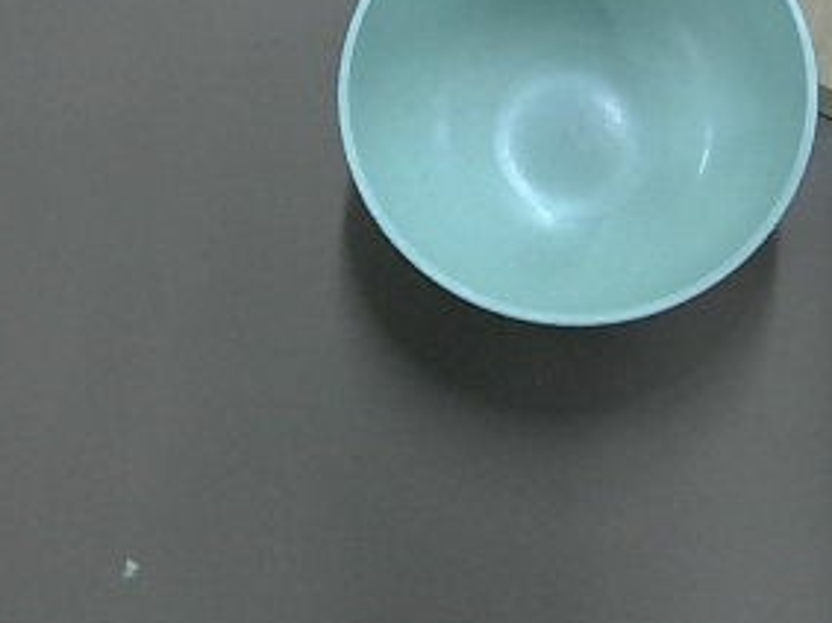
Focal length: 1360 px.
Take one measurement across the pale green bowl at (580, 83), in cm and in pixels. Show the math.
Actual span ≈ 13.4 cm
Edges: (339, 96), (815, 96)
Apparent span = 815 - 339 = 476 px
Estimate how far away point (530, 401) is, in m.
0.417
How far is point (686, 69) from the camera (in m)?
0.422
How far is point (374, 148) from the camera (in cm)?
39.2
